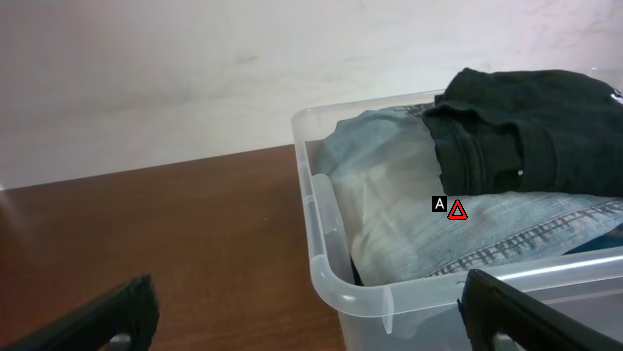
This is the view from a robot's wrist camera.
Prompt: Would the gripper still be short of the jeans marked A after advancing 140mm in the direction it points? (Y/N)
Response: N.

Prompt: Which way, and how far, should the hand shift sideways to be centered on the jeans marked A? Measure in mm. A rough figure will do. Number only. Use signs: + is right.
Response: +95

